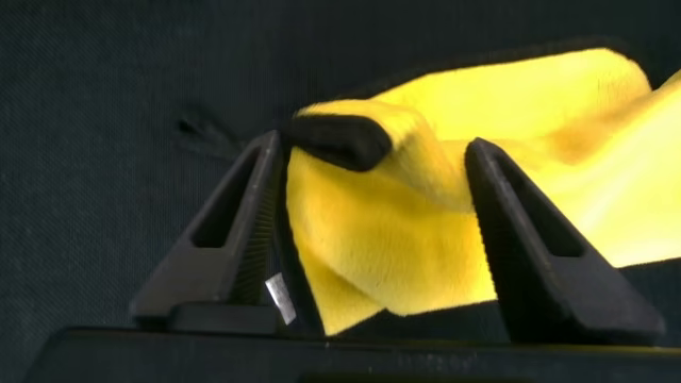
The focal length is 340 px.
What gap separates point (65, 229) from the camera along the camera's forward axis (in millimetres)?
171

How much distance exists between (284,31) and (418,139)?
0.11 meters

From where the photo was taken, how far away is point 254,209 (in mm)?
103

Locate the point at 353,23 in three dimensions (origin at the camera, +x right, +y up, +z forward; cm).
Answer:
(1.2, 9.9, 20.5)

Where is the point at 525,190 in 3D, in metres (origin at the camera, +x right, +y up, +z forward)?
(0.064, 0.000, 0.115)

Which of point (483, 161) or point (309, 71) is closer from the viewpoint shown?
point (483, 161)

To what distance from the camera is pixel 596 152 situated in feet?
0.60

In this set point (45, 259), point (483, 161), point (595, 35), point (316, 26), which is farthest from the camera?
point (595, 35)

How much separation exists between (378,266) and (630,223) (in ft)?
0.50

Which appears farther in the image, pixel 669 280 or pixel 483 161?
pixel 669 280

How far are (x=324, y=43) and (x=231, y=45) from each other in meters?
0.05

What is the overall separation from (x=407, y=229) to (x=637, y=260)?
14.8 centimetres

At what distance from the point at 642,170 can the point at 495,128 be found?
0.267ft

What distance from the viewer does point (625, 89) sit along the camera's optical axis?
225 millimetres

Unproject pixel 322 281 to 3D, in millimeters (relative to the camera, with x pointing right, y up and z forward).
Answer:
(-6, -51, 192)

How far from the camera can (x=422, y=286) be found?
0.18 meters

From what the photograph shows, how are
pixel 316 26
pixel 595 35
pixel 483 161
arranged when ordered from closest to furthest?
1. pixel 483 161
2. pixel 316 26
3. pixel 595 35

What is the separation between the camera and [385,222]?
0.18 meters

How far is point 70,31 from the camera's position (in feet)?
0.59

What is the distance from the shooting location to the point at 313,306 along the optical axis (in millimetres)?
190

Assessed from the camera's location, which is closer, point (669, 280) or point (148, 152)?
point (148, 152)

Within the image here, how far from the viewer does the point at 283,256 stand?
0.19 metres

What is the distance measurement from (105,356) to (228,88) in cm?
16.1
